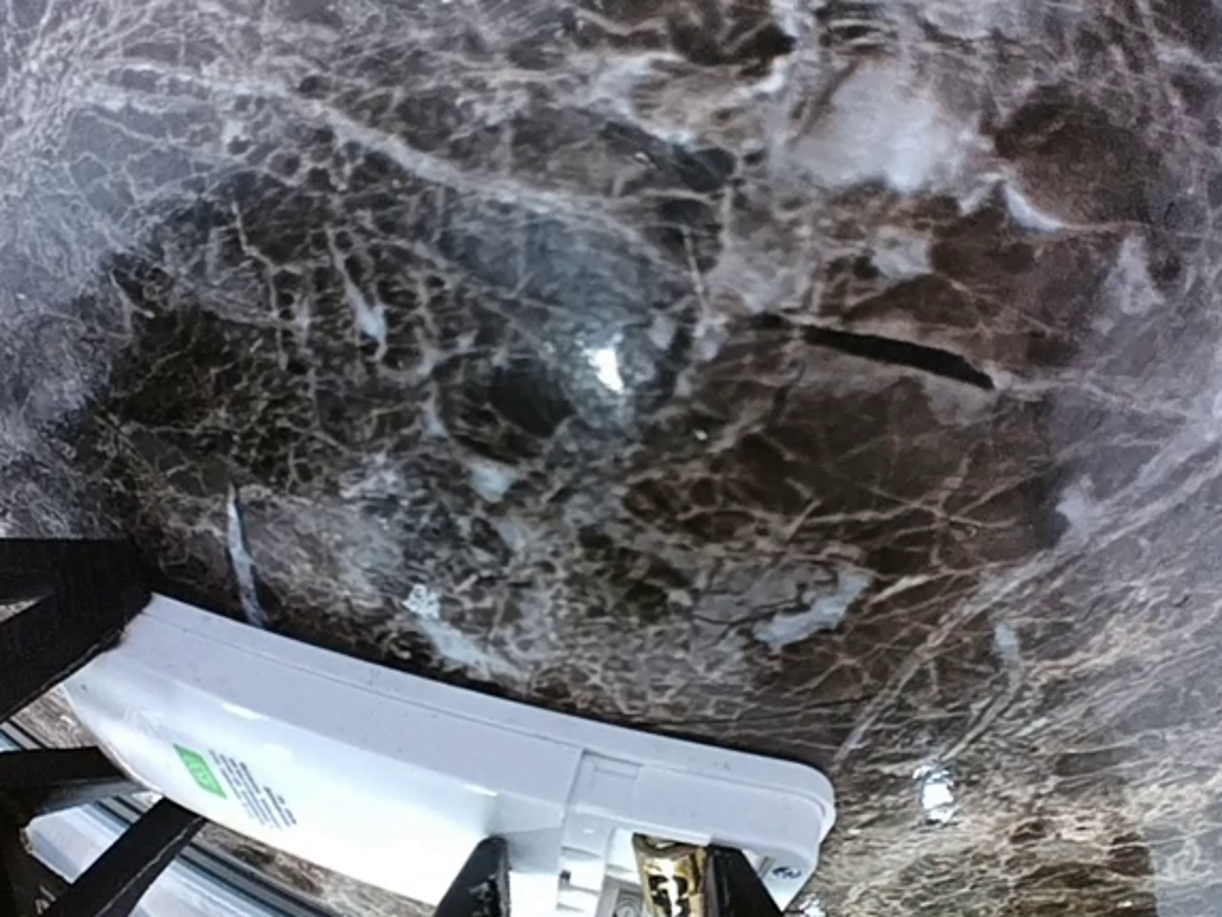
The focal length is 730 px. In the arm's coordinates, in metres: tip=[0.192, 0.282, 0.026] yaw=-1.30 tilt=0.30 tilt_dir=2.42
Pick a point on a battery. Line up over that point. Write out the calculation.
Battery: pixel (668, 866)
Where the gripper would land: (607, 860)
Offset right in the picture ≈ 0.009 m
Offset up in the picture ≈ 0.003 m
Picture right, in the arm's axes = (cos(yaw), sin(yaw)) = (cos(-1.30), sin(-1.30)) = (0.267, -0.964)
Picture up, in the arm's axes = (-sin(yaw), cos(yaw)) = (0.964, 0.267)
Move = offset right × picture right + offset up × picture up = 0.009 × (0.267, -0.964) + 0.003 × (0.964, 0.267) = (0.005, -0.008) m
Goal = tip + move = (0.192, 0.282) + (0.005, -0.008) = (0.197, 0.274) m
Distance to move = √(0.005² + (-0.008)²) = 0.009 m
Lined up before moving (within 0.02 m)? 0.009 < 0.02, so yes
